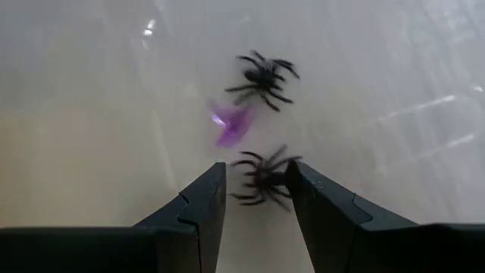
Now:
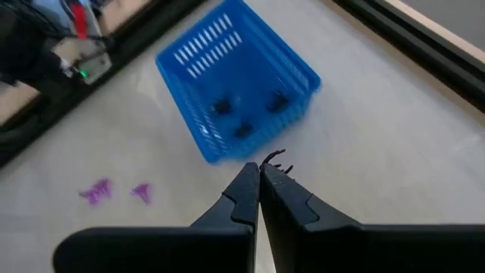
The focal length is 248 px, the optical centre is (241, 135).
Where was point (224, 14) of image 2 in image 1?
out of view
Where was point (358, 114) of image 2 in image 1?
out of view
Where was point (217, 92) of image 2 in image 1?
out of view
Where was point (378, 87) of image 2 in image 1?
out of view
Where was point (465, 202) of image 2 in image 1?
out of view
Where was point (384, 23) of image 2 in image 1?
out of view
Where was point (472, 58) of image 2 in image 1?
out of view
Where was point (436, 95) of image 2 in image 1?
out of view
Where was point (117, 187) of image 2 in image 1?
out of view
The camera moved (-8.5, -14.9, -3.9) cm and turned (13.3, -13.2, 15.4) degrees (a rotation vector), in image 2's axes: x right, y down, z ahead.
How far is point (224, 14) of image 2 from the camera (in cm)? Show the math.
In image 1: out of view, so can't triangulate
Depth by eye ≈ 26.4 cm
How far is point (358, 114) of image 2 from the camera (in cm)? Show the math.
In image 1: out of view, so can't triangulate
Depth by eye ≈ 22.7 cm
